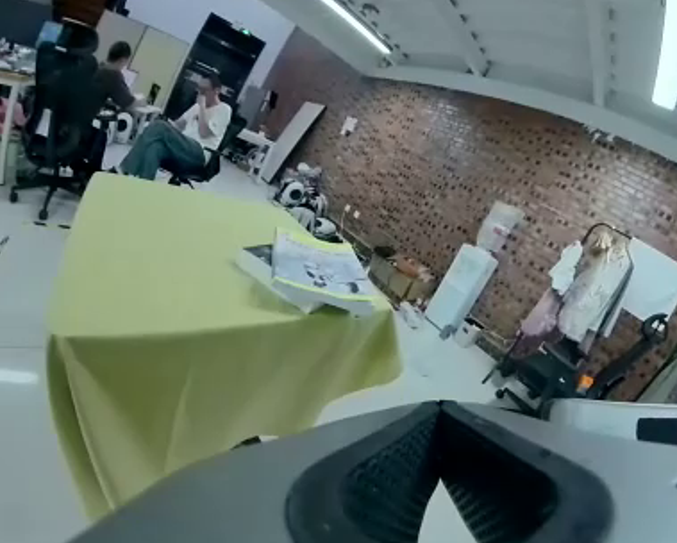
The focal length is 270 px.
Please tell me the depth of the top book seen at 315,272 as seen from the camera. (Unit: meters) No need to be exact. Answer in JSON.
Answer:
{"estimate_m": 0.53}
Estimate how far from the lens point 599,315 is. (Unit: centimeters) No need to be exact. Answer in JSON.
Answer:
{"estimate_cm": 117}
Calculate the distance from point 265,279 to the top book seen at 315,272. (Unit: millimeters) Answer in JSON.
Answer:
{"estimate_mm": 91}
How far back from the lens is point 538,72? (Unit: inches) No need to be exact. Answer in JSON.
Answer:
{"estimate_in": 79}
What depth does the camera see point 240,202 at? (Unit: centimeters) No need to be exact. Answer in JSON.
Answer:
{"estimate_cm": 89}
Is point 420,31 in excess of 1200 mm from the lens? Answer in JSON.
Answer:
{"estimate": true}
